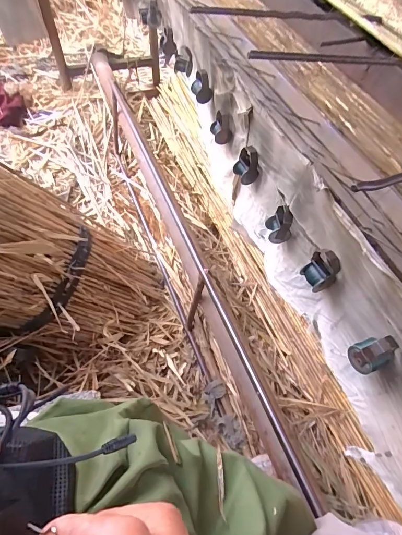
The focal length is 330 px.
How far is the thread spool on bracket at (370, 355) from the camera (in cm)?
52.1
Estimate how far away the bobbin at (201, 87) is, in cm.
91.6
